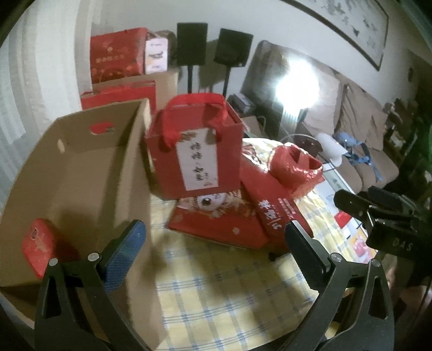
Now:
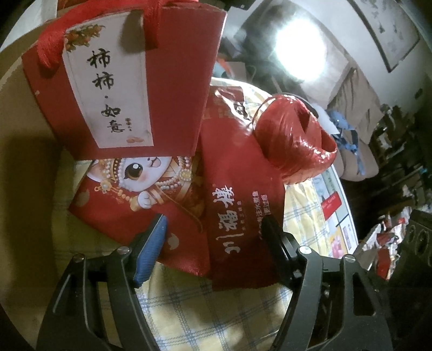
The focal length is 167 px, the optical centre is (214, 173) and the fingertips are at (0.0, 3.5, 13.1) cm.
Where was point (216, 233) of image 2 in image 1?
[266, 221]
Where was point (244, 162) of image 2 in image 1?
[267, 187]
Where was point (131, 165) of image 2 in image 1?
[204, 199]
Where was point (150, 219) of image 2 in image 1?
[220, 223]
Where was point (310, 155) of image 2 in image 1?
[302, 175]
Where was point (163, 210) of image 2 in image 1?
[227, 217]
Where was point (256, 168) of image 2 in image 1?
[274, 189]
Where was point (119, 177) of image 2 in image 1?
[199, 205]
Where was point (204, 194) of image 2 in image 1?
[253, 205]
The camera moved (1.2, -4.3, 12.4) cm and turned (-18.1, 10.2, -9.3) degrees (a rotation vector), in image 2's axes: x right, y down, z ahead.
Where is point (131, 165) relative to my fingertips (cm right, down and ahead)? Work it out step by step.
Same point in image 1: (204, 199)
Lens distortion: too large to triangulate
Estimated depth ≈ 13.6 cm
Right of the camera ≈ -7.5 cm
Down from the camera ≈ -0.8 cm
Offset = (right, down, depth) − fingertips = (-7.5, -0.8, 13.6) − (0.0, 3.5, 13.1) = (-7.5, -4.3, 0.5) cm
Would the fingertips close on that exact spot? no
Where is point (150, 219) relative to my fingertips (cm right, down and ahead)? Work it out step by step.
Same point in image 1: (220, 223)
Lens distortion: small
Without the rotation = (220, 223) rotated by (18.1, -10.2, 9.3) degrees = (187, 167)
Shift in y = 167 − 219 = -52 px
Pixels from centre = 167 − 173 = -6 px
Depth = (focal length × move down − pixels from centre × move ahead) ÷ shift = (167 × (-4.3) − (-6) × 12.4) ÷ (-52) = (-718.1 − (-74.4)) ÷ (-52) = -643.7 ÷ (-52) = 12.4 cm
Right of the camera ≈ -5.2 cm
Down from the camera ≈ 3.7 cm
Offset = (right, down, depth) − fingertips = (-5.2, 3.7, 12.4) − (0.0, 3.5, 13.1) = (-5.2, 0.2, -0.7) cm
Would the fingertips close on that exact spot? no
